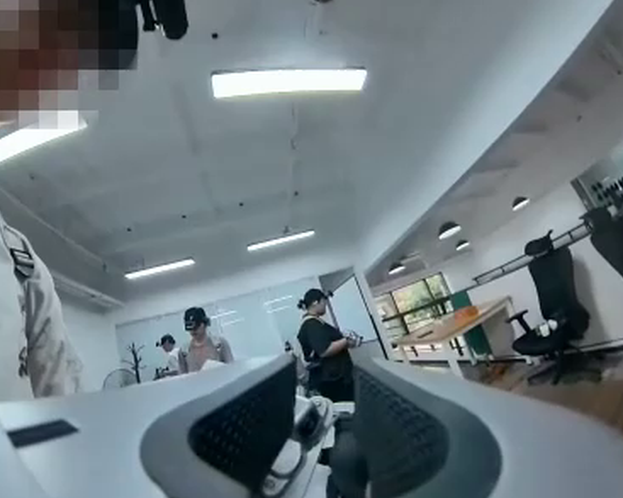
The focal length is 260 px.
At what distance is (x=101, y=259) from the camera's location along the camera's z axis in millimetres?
4451

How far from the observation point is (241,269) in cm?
535.7

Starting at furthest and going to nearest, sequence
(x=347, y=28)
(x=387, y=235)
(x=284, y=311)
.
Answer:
1. (x=284, y=311)
2. (x=387, y=235)
3. (x=347, y=28)

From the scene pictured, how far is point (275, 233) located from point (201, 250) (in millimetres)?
1694

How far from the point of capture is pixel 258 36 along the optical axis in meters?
1.891

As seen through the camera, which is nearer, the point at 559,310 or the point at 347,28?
the point at 559,310

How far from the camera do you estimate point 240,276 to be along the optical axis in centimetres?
531.1

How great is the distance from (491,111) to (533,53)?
0.665 meters

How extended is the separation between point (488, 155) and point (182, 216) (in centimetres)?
459.1

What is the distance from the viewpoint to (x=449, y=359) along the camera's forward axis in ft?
6.444

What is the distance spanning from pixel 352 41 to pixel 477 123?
153.9 cm

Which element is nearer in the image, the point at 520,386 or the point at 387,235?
the point at 520,386

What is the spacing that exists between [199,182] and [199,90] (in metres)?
1.575

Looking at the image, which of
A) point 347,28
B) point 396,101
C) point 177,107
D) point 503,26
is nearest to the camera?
point 503,26

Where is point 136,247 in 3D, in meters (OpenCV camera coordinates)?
(-3.504, 0.009, 4.635)

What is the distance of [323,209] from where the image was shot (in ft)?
18.263

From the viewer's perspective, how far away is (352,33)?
6.690 ft

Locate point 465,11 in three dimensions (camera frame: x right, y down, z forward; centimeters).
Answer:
(146.4, -227.9, 161.5)

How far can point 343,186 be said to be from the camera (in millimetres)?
4849

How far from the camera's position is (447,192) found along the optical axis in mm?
2827

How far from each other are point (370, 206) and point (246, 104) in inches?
112.30

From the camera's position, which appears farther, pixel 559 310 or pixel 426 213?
pixel 426 213

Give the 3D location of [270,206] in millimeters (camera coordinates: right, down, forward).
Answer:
(-779, -800, 4784)
